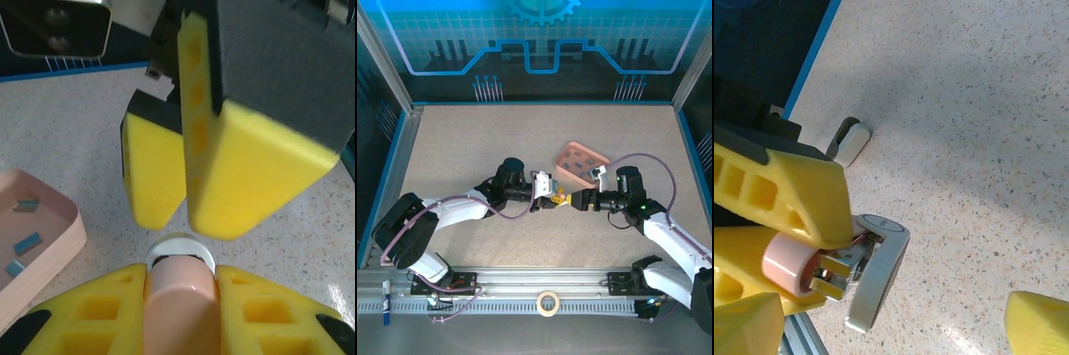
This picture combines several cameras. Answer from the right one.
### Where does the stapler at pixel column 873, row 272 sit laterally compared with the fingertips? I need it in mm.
left 7

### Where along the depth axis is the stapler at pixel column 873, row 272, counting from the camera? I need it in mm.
105

